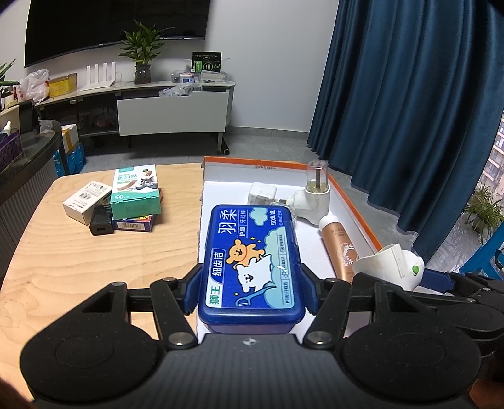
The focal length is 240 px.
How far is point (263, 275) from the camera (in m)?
0.13
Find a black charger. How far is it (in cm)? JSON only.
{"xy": [100, 225], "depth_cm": 27.7}
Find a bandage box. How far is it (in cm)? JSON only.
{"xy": [135, 192], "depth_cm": 29.1}
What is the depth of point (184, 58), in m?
1.31
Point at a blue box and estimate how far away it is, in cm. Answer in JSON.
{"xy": [251, 291], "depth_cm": 12.2}
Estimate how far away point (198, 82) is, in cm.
118.8
